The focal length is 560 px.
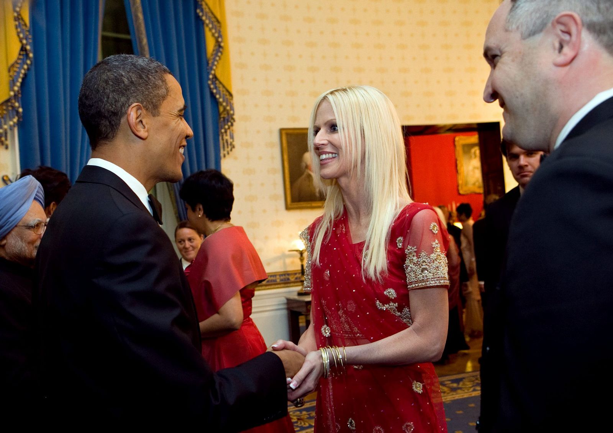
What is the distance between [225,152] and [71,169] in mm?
1808

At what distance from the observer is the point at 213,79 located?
6629mm

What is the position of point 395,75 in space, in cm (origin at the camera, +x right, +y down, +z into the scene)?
(124, -196, 772)

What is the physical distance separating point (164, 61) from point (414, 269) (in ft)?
17.2

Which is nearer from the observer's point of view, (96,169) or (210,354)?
(96,169)

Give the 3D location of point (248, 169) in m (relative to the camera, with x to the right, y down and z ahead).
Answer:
(-0.73, -0.59, 6.96)

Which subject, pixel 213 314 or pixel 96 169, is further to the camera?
pixel 213 314

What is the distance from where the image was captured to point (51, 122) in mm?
5754

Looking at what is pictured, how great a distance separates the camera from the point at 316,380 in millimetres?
1960

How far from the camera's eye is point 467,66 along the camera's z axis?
8180 mm

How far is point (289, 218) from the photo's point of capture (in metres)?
7.11

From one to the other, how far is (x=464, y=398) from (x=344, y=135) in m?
4.04

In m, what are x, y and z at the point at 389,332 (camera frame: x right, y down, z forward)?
(0.31, 0.43, 2.04)

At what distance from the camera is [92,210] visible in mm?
1473

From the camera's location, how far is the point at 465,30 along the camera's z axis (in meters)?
8.19

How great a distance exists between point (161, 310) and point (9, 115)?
502cm

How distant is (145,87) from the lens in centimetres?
172

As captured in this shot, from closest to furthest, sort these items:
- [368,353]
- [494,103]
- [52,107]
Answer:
1. [368,353]
2. [52,107]
3. [494,103]

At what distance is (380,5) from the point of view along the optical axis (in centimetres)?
768

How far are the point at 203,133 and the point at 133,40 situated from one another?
4.20 ft

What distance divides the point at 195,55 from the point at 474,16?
4.31 metres

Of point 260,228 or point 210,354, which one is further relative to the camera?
point 260,228

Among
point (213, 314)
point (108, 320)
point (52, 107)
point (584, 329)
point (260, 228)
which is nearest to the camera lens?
point (584, 329)
